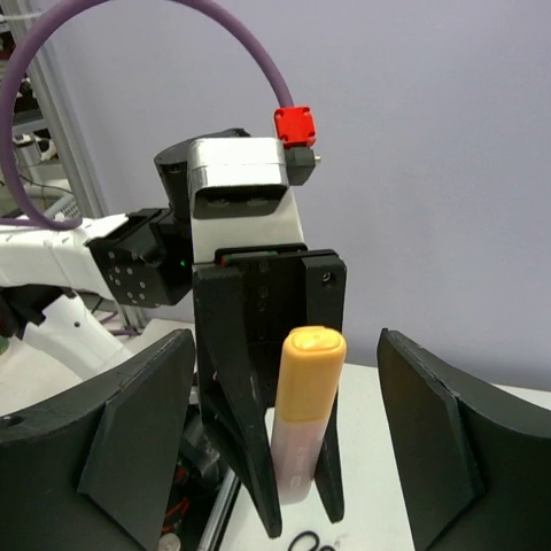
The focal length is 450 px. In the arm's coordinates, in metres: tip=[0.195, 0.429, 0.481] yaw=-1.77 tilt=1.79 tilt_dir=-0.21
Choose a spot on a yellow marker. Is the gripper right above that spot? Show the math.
Yellow marker: pixel (315, 350)
Spot straight below the gripper: (289, 415)
Error right in the image ≈ 0.011 m
Error up in the image ≈ 0.006 m
Image right, in the arm's axes = (cos(yaw), sin(yaw)) = (cos(-1.77), sin(-1.77)) = (-0.198, -0.980)
Image up, in the arm's axes = (-sin(yaw), cos(yaw)) = (0.980, -0.198)
Move = error right × image right + error up × image up = 0.011 × (-0.198, -0.980) + 0.006 × (0.980, -0.198) = (0.004, -0.012) m
Goal = tip + move = (0.195, 0.429) + (0.004, -0.012) = (0.199, 0.417) m
Distance to move = √(0.004² + (-0.012)²) = 0.013 m
Lined up (within 0.02 m)? 0.013 < 0.02, so yes
